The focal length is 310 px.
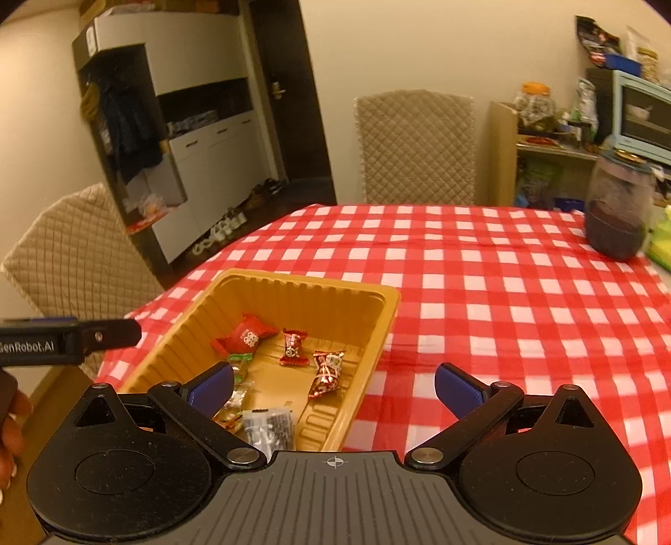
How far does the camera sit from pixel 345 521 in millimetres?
40

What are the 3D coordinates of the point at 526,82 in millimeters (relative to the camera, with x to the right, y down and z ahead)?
(757, -822, 869)

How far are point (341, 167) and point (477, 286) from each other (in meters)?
1.163

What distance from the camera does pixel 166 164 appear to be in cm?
186.7

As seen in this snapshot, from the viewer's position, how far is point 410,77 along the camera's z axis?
1032 mm

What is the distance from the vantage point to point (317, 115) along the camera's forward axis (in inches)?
106.34

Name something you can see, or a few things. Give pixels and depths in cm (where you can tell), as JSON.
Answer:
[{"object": "orange plastic tray", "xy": [310, 285], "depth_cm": 31.6}, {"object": "large red packet", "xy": [245, 338], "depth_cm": 32.5}, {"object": "dark jar", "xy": [617, 210]}, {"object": "silver packet", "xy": [269, 428], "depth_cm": 23.8}, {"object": "tablecloth", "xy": [503, 294], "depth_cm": 34.8}]

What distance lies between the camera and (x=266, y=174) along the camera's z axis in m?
3.018

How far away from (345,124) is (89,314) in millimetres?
1223

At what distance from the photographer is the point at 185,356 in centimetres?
29.7

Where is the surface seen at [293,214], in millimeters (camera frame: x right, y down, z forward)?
(-88, -155, 634)

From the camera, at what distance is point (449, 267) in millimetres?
403

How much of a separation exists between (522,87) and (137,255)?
58.36 inches

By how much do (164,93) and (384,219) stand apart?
211.0 cm

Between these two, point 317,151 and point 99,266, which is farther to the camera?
point 317,151

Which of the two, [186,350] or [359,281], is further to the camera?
[359,281]

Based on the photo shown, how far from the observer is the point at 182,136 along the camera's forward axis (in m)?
1.916

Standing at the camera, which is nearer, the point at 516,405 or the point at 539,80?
the point at 516,405
